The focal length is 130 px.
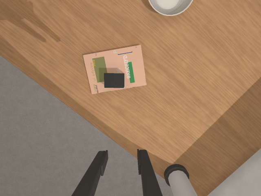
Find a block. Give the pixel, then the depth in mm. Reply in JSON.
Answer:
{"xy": [114, 80], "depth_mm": 382}

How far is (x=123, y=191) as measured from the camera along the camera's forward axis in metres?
1.469

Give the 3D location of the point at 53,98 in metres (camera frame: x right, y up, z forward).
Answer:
(-0.747, -0.006, 1.266)

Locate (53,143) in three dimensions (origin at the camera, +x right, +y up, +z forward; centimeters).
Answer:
(-80.5, -48.0, 135.8)

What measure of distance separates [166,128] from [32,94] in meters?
1.349

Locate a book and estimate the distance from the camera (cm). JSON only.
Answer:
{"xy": [115, 63], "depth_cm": 41.0}

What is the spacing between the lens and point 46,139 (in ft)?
4.422

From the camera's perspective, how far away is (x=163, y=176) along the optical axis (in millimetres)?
501

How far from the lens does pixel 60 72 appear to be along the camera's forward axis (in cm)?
42.5

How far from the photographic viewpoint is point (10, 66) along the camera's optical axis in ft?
3.965

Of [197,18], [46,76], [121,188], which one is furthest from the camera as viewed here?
[121,188]

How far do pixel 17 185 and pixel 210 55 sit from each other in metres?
2.158

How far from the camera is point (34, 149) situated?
1.370 metres

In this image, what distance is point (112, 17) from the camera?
1.295 feet

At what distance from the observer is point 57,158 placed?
1.391 metres

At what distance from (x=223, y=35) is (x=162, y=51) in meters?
0.192

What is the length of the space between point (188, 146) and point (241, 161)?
0.696ft

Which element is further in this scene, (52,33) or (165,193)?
(165,193)

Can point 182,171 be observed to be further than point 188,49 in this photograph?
Yes
